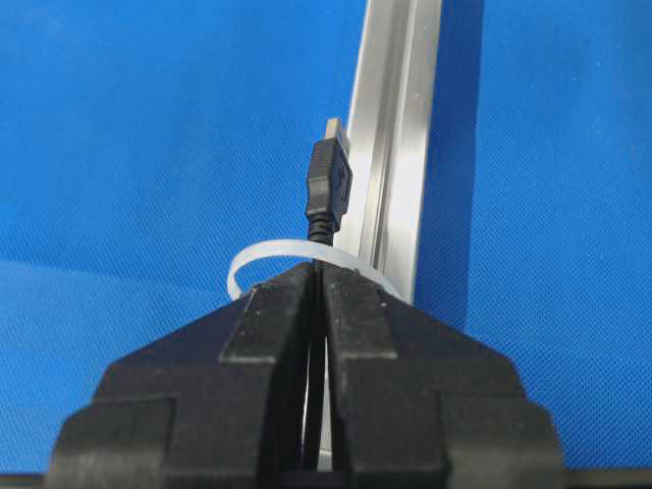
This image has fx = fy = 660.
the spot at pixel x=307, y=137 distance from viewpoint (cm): 27.6
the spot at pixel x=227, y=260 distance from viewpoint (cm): 25.0
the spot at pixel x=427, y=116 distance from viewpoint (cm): 24.4
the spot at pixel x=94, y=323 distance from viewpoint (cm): 23.8
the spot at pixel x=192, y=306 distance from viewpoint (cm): 24.2
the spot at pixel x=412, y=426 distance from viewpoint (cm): 7.1
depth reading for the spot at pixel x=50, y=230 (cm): 25.5
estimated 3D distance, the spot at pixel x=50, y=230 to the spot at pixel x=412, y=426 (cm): 21.8
